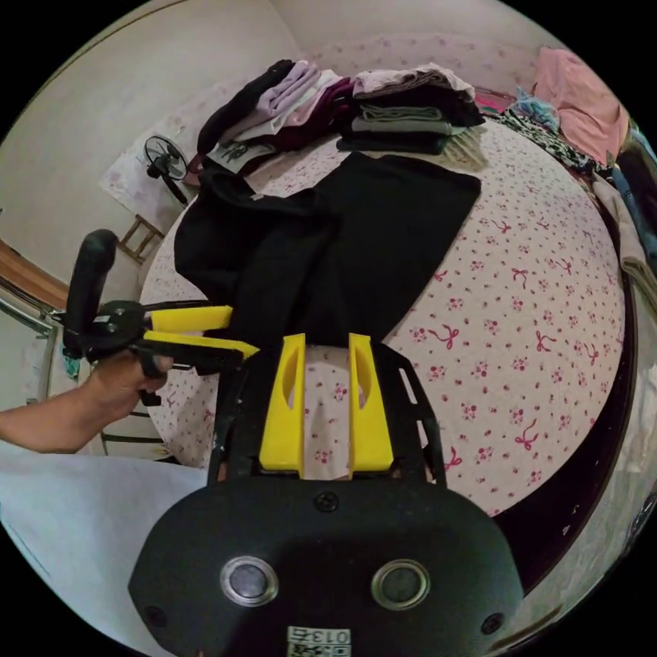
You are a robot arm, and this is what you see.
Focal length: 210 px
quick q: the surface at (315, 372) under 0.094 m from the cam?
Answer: No.
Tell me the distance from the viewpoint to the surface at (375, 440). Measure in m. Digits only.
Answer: 0.064
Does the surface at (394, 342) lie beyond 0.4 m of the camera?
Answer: No.
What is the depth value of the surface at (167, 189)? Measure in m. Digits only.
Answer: 1.226
